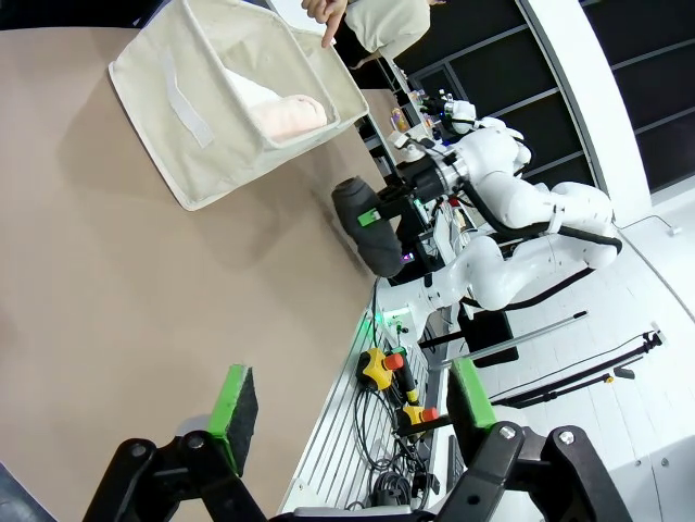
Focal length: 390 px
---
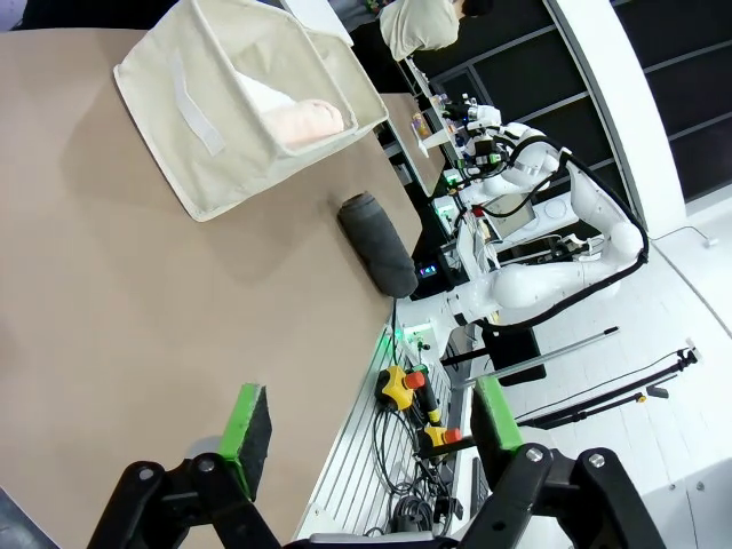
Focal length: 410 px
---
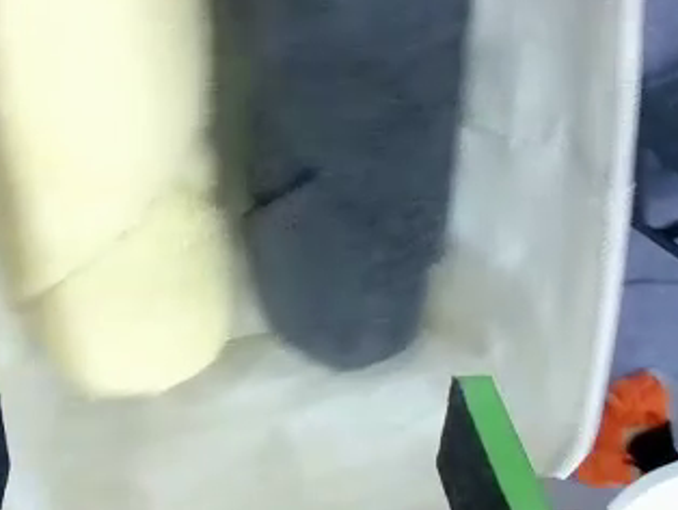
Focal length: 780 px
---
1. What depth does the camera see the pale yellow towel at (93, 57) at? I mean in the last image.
212 millimetres
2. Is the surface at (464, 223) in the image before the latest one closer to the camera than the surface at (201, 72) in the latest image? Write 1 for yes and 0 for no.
0
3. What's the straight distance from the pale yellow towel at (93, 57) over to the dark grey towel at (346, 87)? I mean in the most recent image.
78 millimetres
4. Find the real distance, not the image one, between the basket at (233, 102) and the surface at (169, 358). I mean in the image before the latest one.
239 millimetres
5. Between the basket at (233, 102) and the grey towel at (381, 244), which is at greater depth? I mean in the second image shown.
the grey towel
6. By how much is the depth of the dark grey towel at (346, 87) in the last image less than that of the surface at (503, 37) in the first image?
3429 millimetres
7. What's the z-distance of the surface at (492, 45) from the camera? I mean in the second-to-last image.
3840 millimetres
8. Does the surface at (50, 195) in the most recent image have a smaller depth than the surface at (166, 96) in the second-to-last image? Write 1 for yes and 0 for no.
1
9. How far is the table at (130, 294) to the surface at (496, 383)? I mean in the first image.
3071 millimetres
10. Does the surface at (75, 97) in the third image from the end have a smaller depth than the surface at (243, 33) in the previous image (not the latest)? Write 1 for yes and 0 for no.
1
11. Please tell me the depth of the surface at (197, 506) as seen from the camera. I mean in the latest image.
305 millimetres
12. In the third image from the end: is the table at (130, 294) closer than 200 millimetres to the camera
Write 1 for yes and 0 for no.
0
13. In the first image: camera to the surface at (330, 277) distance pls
669 millimetres
